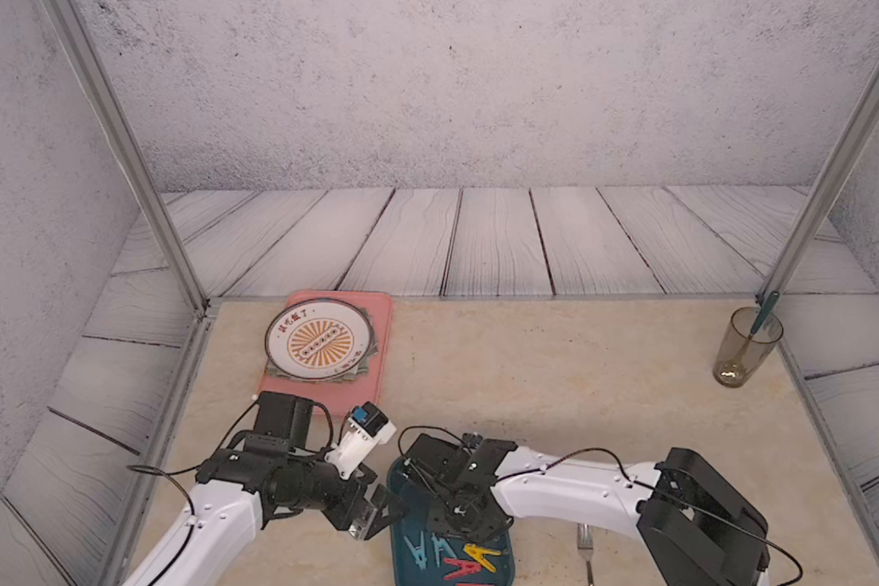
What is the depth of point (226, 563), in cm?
53.7
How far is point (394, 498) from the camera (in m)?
0.740
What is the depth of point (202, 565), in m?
0.495
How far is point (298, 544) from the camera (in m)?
0.909
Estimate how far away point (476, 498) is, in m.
0.656
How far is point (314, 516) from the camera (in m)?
0.736
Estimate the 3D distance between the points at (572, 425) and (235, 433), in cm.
58.4
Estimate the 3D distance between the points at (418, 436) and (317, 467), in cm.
12.7
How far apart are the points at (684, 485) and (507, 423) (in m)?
0.498
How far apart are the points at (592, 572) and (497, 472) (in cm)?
33.7
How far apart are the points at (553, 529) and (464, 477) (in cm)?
31.2
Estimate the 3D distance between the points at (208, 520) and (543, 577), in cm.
52.1
